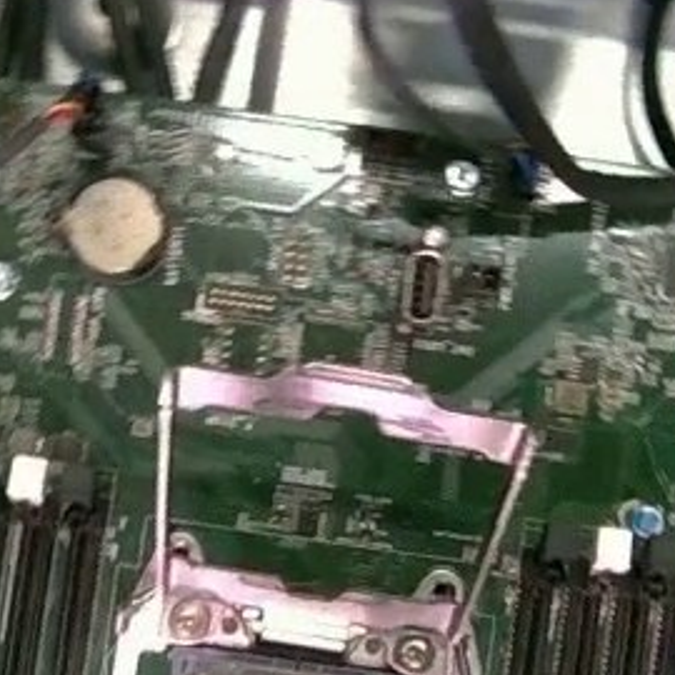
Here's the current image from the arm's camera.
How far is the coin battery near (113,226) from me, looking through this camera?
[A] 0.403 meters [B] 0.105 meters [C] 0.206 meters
[C] 0.206 meters
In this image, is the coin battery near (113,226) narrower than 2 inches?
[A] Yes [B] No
[A] Yes
